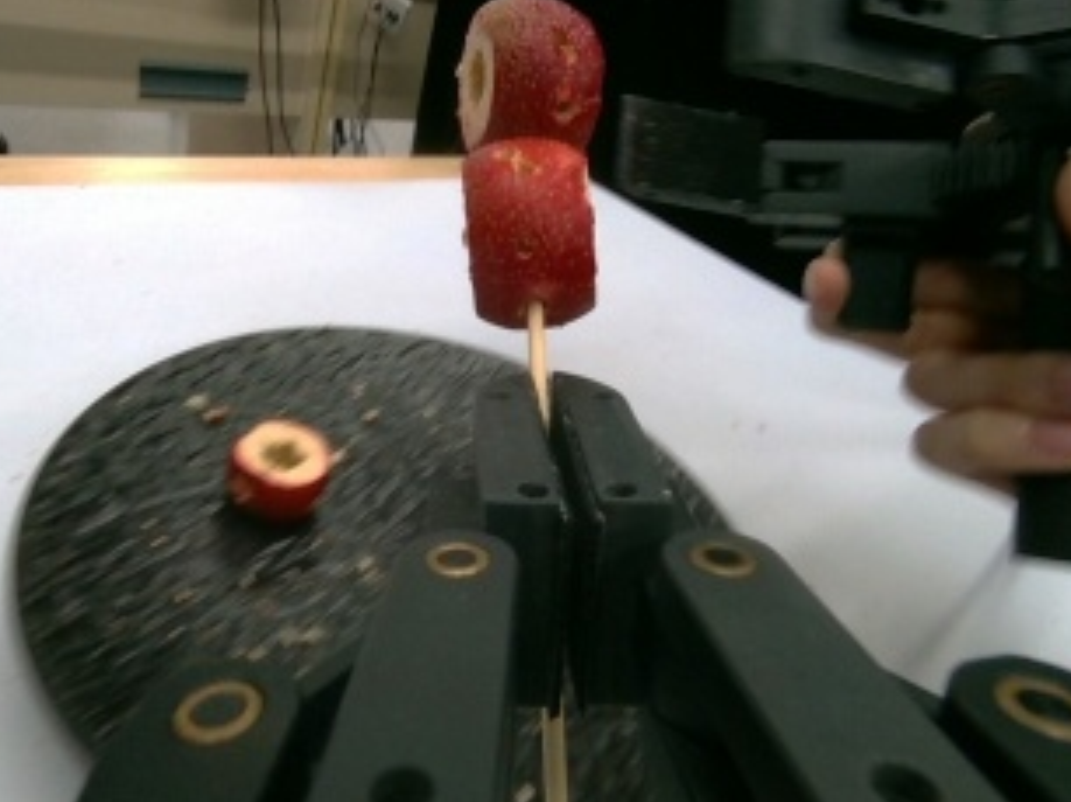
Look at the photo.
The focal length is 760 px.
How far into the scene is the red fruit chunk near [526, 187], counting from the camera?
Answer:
10.3 centimeters
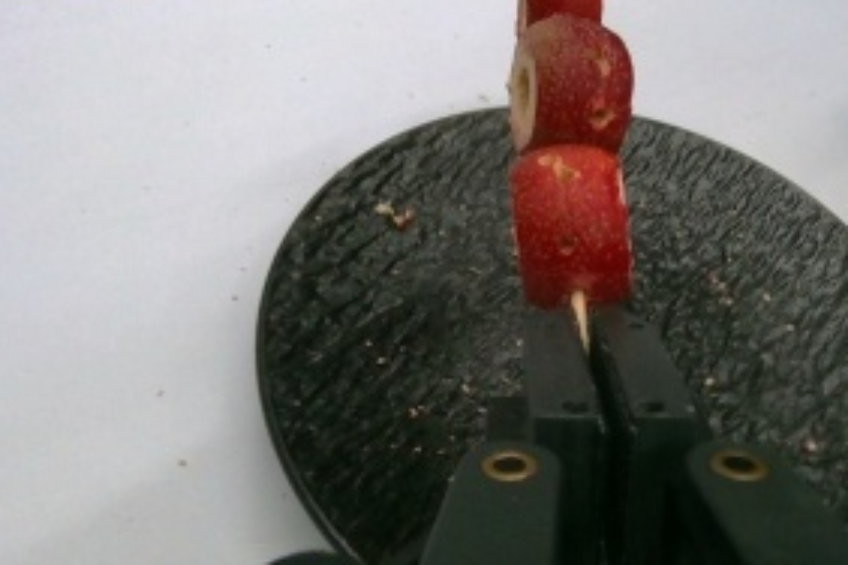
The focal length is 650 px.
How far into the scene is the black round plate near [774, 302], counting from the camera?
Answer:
22.5 centimeters
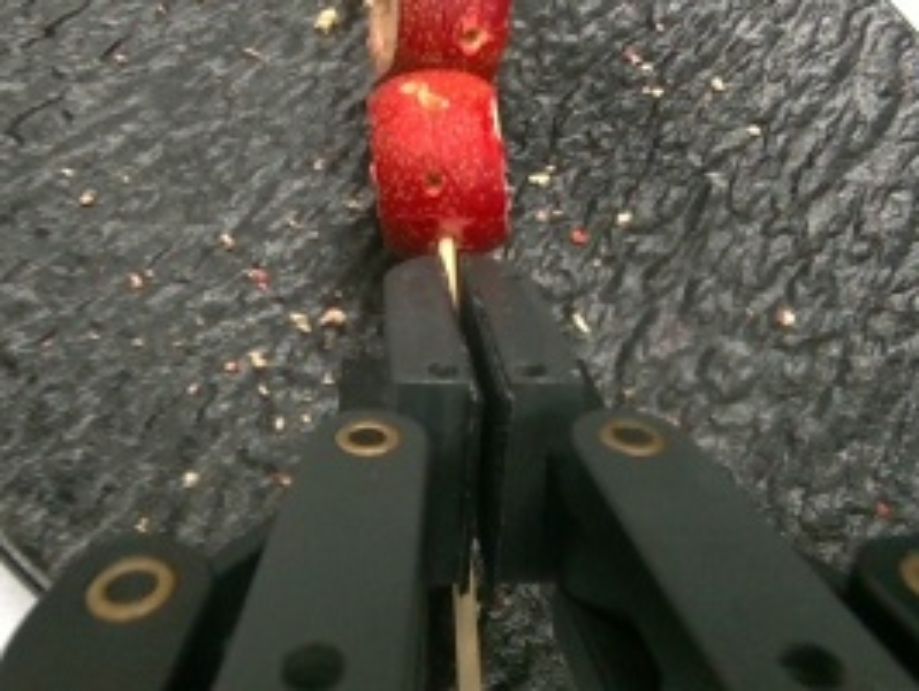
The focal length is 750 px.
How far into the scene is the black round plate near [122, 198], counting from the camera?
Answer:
13.2 centimeters
